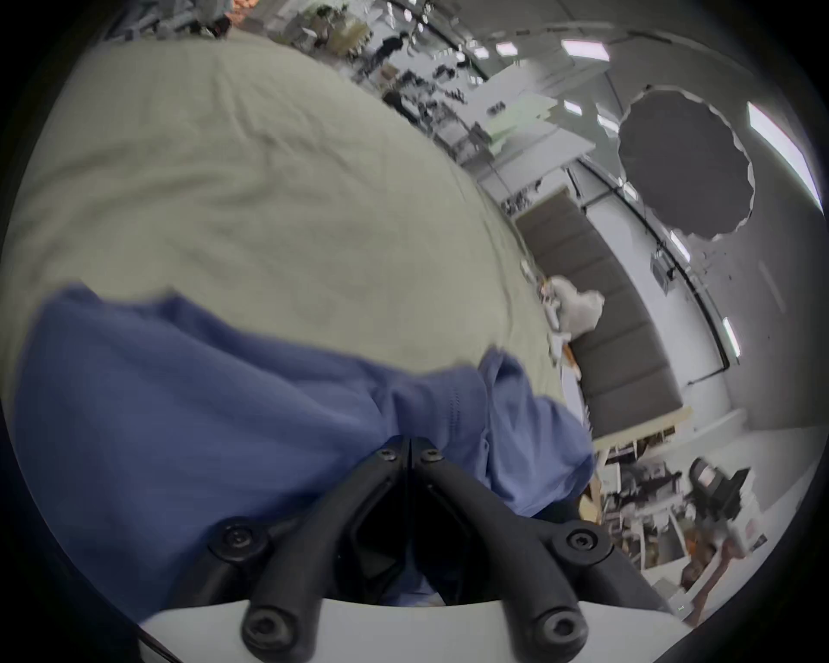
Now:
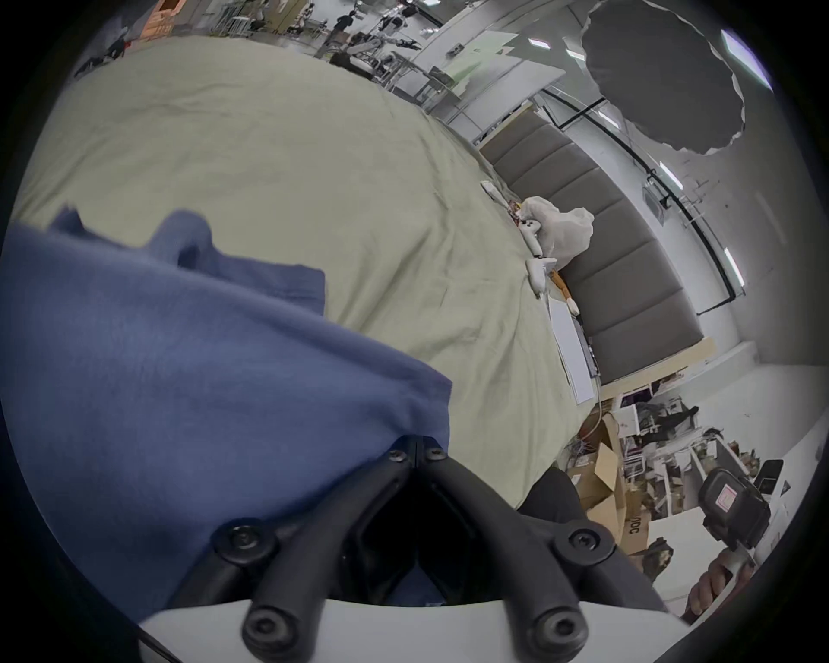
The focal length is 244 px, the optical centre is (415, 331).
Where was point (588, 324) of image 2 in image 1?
[587, 388]
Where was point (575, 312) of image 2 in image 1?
[578, 377]
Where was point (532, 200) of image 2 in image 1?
[556, 279]
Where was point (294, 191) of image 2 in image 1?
[456, 286]
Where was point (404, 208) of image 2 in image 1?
[496, 299]
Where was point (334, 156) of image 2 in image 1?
[460, 252]
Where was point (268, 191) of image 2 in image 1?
[447, 284]
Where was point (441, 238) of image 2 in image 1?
[512, 322]
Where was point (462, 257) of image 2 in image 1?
[521, 336]
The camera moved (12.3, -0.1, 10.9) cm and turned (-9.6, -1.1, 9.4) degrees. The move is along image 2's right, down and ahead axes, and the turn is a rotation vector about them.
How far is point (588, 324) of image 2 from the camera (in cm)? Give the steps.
Match in image 1: (587, 388)
Lens distortion: too large to triangulate
Depth by eye ≈ 60.0 cm
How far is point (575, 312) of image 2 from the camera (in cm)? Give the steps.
Match in image 1: (578, 377)
Lens distortion: too large to triangulate
Depth by eye ≈ 57.7 cm
